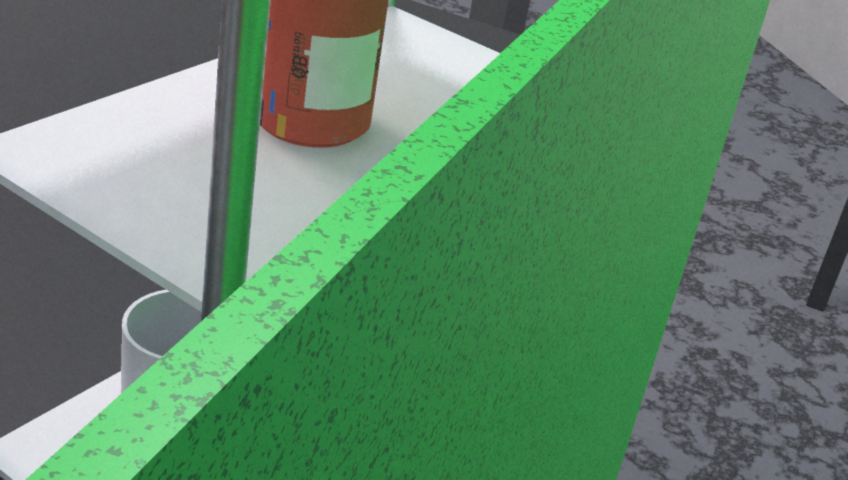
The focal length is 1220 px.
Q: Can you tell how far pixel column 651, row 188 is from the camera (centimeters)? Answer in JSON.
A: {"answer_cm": 103.7}
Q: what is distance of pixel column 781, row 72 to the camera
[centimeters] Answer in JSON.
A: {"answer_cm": 398.0}
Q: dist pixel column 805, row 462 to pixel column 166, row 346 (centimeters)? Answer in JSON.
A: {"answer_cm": 172.7}
